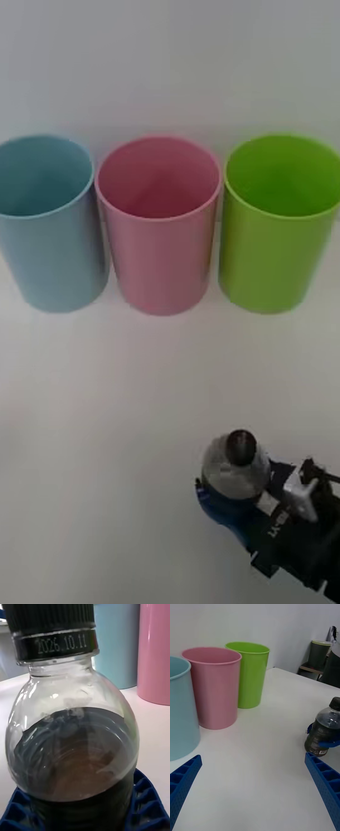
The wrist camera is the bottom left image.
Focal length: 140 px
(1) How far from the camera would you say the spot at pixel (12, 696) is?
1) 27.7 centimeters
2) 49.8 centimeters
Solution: 2)
